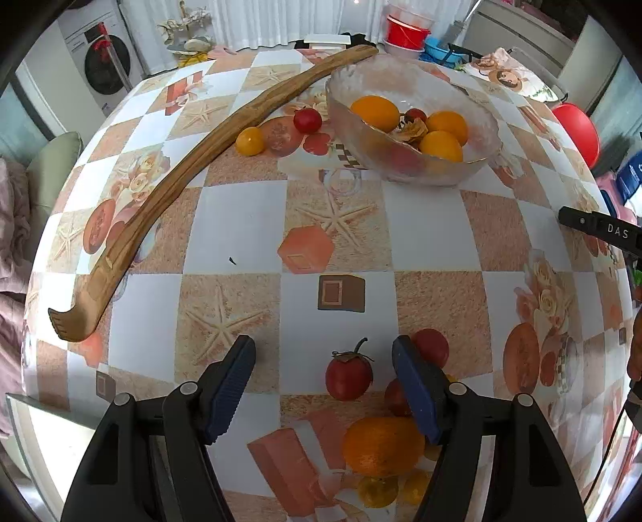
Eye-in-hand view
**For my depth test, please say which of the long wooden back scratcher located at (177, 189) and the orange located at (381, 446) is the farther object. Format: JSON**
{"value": "long wooden back scratcher"}

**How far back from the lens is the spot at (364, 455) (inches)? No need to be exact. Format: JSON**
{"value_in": 3}

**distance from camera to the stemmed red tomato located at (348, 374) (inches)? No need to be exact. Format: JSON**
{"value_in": 4}

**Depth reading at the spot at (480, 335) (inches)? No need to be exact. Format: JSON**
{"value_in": 5}

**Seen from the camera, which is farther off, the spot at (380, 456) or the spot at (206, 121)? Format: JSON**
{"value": "spot at (206, 121)"}

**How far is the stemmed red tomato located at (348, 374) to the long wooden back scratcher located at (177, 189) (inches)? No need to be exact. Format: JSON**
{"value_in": 7}

